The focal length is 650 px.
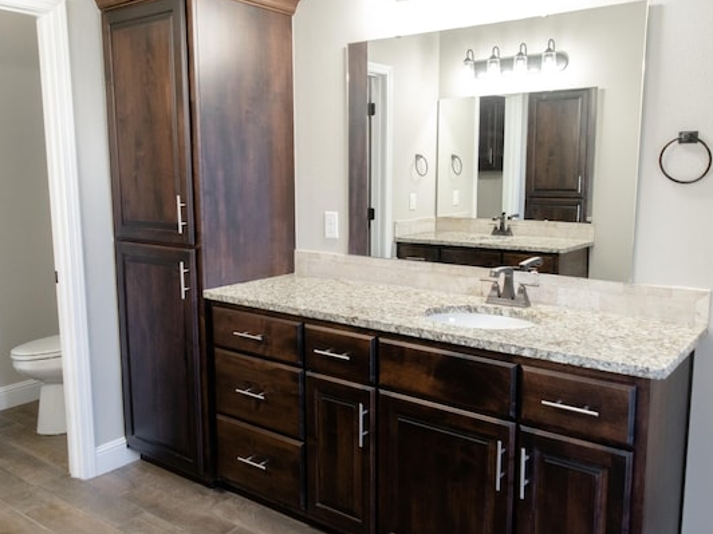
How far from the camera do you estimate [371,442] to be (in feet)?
7.23

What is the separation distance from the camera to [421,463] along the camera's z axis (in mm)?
2082

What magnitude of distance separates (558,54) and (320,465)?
5.51 ft

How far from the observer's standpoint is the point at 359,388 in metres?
2.21

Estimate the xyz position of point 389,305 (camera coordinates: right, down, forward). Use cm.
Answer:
(12, 14, 236)

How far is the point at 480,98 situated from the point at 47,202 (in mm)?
2704

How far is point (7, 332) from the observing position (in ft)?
12.2

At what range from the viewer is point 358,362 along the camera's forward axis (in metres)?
2.20

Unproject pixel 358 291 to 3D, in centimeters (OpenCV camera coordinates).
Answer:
(1, 10, 265)

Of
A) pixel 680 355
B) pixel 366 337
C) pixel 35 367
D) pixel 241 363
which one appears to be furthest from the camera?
pixel 35 367

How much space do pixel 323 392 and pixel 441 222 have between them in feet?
2.72

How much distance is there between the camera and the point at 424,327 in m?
2.04

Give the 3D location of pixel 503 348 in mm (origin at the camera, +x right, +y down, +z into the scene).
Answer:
(421, 235, 1867)

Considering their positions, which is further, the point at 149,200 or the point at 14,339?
the point at 14,339

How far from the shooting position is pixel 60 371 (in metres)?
3.30

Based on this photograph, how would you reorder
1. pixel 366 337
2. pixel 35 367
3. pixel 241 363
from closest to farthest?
pixel 366 337 → pixel 241 363 → pixel 35 367

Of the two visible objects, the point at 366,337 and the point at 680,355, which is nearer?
the point at 680,355

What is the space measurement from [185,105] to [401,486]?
5.38 feet

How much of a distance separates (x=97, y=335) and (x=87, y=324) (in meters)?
0.07

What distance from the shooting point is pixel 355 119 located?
279 centimetres

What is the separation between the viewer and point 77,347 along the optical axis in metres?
2.81

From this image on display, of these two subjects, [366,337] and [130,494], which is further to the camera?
[130,494]

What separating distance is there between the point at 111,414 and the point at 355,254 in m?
1.35
